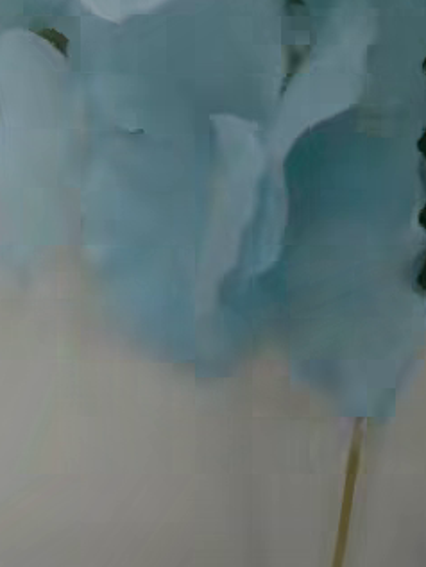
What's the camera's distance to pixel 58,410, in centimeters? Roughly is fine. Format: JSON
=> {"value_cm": 19}
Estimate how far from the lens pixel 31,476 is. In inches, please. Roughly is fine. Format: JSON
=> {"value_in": 8}
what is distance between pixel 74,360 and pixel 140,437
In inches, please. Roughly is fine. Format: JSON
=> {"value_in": 1}
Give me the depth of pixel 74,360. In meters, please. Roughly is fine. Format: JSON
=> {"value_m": 0.19}
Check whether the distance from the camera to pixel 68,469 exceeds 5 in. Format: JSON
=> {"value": true}
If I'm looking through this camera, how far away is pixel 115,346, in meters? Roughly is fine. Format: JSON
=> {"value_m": 0.19}
